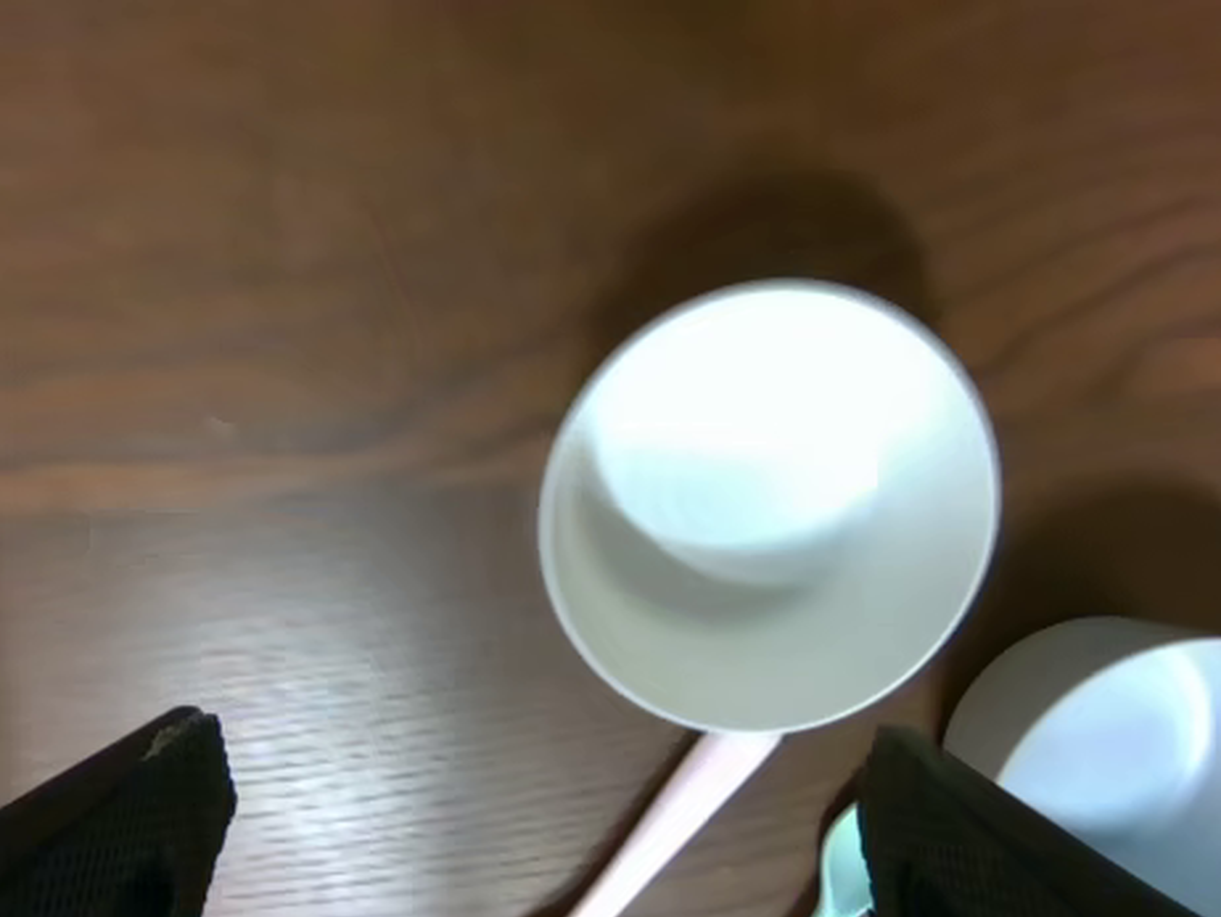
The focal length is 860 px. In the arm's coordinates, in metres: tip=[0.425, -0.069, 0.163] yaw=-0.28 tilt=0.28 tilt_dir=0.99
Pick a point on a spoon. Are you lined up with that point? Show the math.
Spoon: pixel (725, 757)
Spot straight below the gripper: (486, 498)
Gap right in the picture ≈ 0.079 m
Gap up in the picture ≈ -0.088 m
Picture right, in the arm's axes = (cos(yaw), sin(yaw)) = (cos(-0.28), sin(-0.28)) = (0.961, -0.276)
Picture up, in the arm's axes = (-sin(yaw), cos(yaw)) = (0.276, 0.961)
Move = gap right × picture right + gap up × picture up = 0.079 × (0.961, -0.276) + (-0.088) × (0.276, 0.961) = (0.052, -0.106) m
Goal = tip + move = (0.425, -0.069) + (0.052, -0.106) = (0.477, -0.175) m
Distance to move = √(0.052² + (-0.106)²) = 0.118 m
Lined up (within 0.02 m)? 0.118 ≥ 0.02, so no
